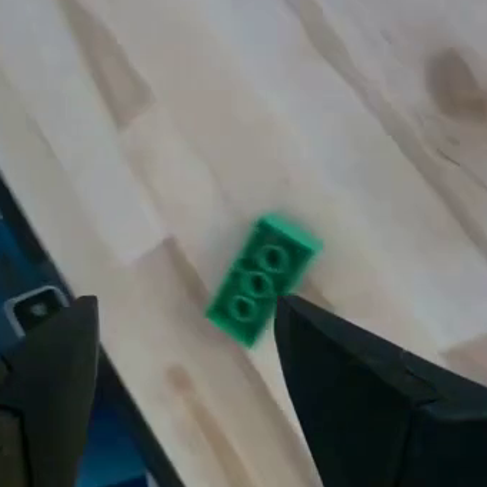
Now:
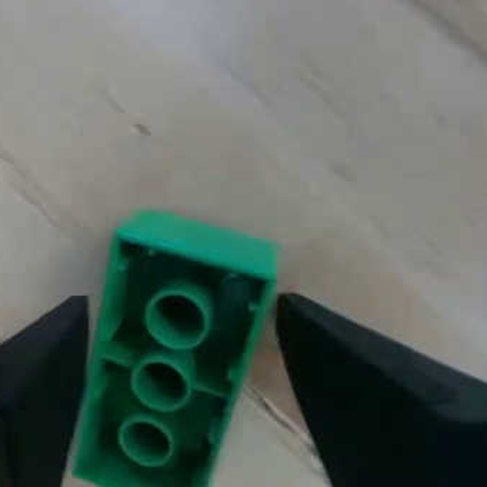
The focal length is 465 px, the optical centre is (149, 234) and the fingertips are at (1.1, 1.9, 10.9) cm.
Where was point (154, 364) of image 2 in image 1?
[255, 275]
